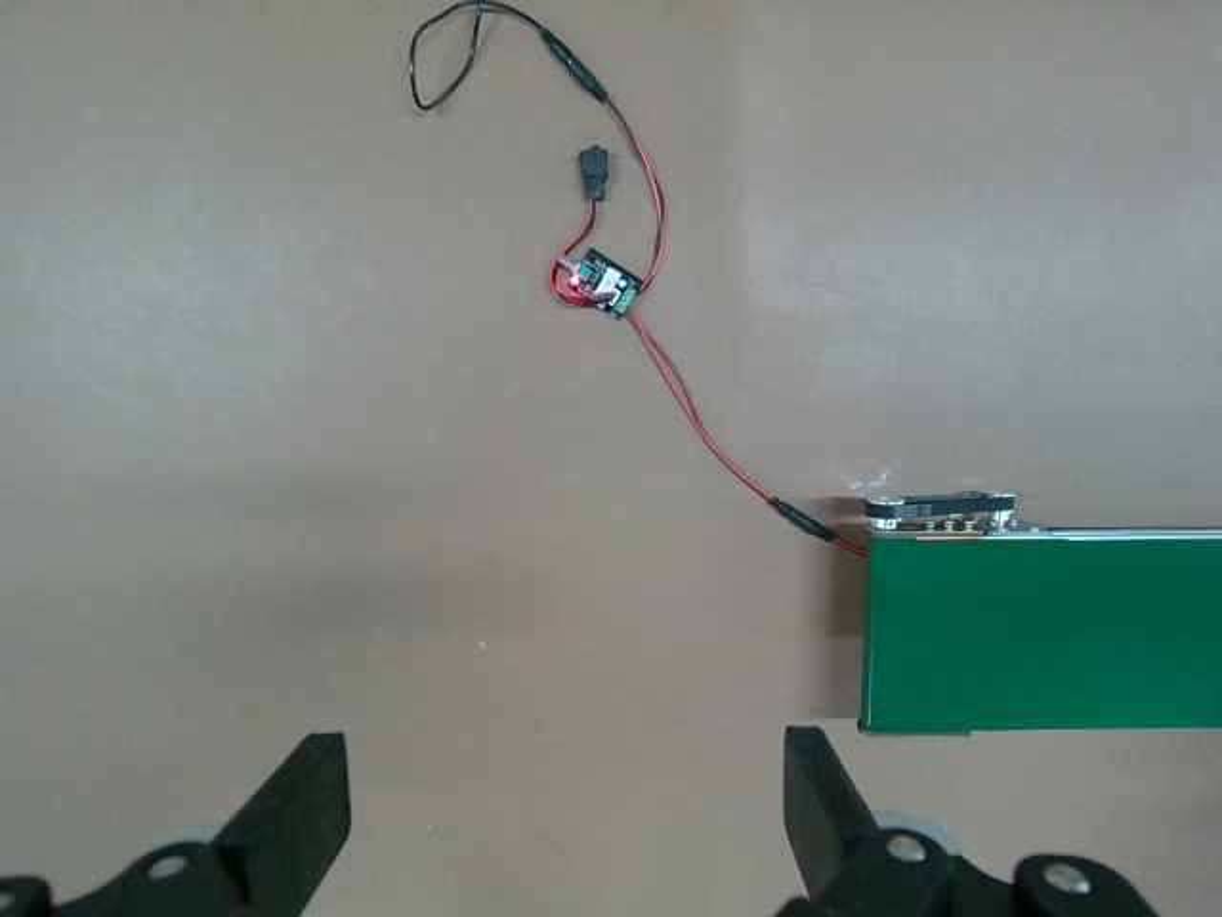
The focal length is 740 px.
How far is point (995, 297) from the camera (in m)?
0.584
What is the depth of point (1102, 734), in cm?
63.0
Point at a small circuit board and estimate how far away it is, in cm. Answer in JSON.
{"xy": [604, 281], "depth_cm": 56.9}
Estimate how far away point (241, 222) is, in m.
0.571
